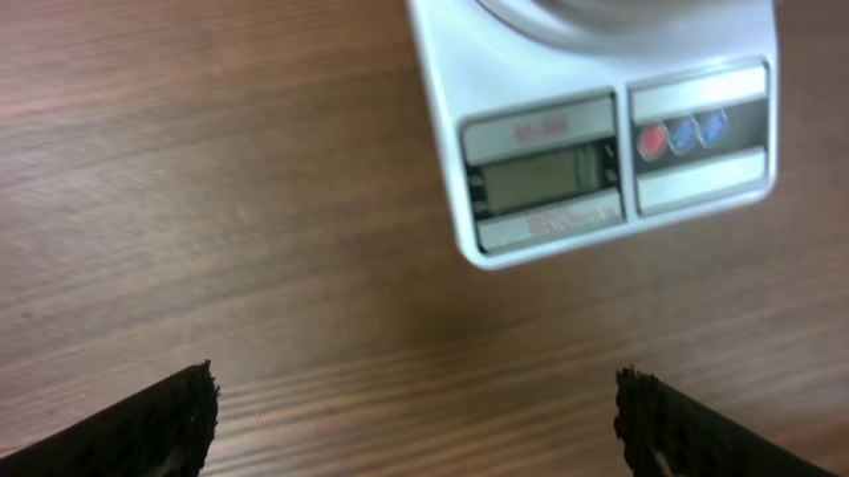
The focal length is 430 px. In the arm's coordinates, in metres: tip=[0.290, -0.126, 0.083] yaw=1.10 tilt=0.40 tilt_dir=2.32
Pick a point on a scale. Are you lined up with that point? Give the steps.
Scale: at (602, 98)
Going straight down, the gripper lands at: (391, 297)
Error right in the picture: about 0.083 m
Error up in the picture: about 0.085 m
Picture right, in the arm's axes = (cos(yaw), sin(yaw)) = (cos(1.10), sin(1.10)) = (0.454, 0.891)
Picture up, in the arm's axes = (-sin(yaw), cos(yaw)) = (-0.891, 0.454)
Move = error right * picture right + error up * picture up = 0.083 * (0.454, 0.891) + 0.085 * (-0.891, 0.454) = (-0.038, 0.113) m
New position = tip + move = (0.290, -0.126) + (-0.038, 0.113) = (0.252, -0.013) m
Distance to move = sqrt((-0.038)^2 + 0.113^2) = 0.119 m
Lined up (within 0.02 m)? 0.119 >= 0.02, so no
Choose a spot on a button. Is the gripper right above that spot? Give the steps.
Button: at (653, 145)
Going straight down, the gripper lands at: (391, 297)
Error right in the picture: about 0.110 m
Error up in the picture: about 0.067 m
Picture right, in the arm's axes = (cos(yaw), sin(yaw)) = (cos(1.10), sin(1.10)) = (0.454, 0.891)
Picture up, in the arm's axes = (-sin(yaw), cos(yaw)) = (-0.891, 0.454)
Move = error right * picture right + error up * picture up = 0.110 * (0.454, 0.891) + 0.067 * (-0.891, 0.454) = (-0.010, 0.128) m
New position = tip + move = (0.290, -0.126) + (-0.010, 0.128) = (0.280, 0.002) m
Distance to move = sqrt((-0.010)^2 + 0.128^2) = 0.128 m
Lined up (within 0.02 m)? 0.128 >= 0.02, so no
